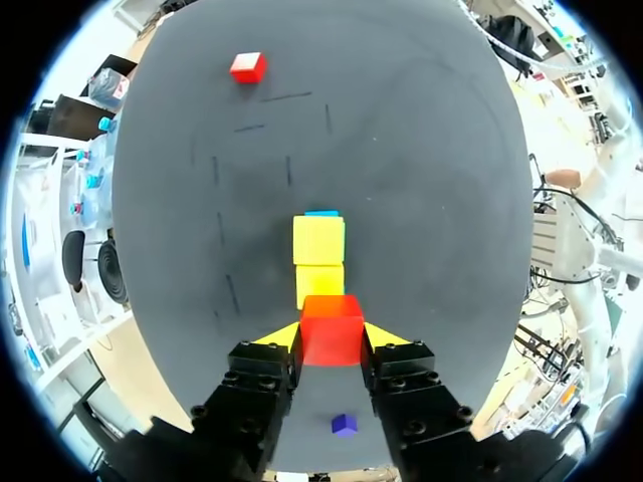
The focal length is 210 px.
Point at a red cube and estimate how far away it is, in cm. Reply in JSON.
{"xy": [332, 327], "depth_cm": 9.7}
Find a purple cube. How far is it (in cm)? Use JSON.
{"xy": [344, 425], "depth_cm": 24.5}
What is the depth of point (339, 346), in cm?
9.9
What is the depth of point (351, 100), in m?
0.196
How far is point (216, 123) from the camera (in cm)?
19.1
